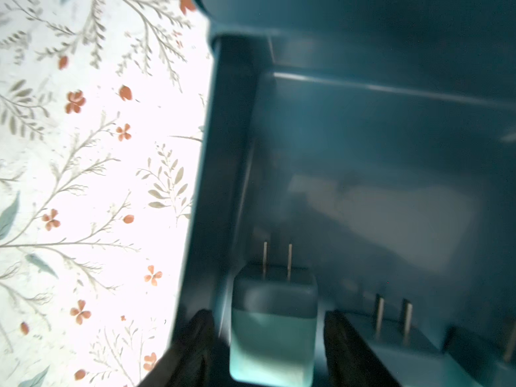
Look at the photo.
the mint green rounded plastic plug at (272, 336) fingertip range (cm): 0.8
